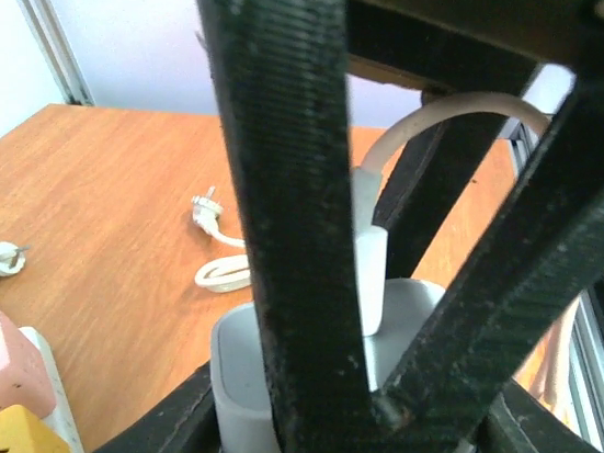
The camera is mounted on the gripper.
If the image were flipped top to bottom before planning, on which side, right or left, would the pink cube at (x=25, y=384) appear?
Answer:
left
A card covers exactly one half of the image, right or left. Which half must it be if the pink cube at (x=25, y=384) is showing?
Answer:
right
